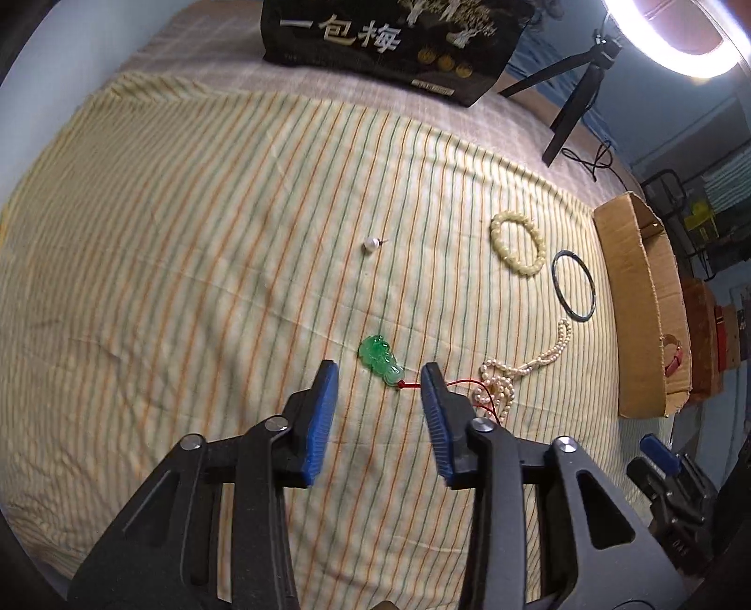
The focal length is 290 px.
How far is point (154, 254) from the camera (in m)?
0.13
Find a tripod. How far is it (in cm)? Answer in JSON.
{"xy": [575, 113], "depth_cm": 23.0}
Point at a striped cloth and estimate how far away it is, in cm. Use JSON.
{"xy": [183, 263], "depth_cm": 13.6}
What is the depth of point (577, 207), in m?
0.27
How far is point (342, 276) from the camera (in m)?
0.16
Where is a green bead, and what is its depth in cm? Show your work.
Location: (374, 352)
Edges: (364, 339), (398, 382)
Size in the image = √((398 - 364)² + (382 - 339)²) = 55 px
Physical size ≈ 3.1 cm
Depth = focal length · physical size / size in the image = 290 · 3.1 / 55 = 16.3 cm
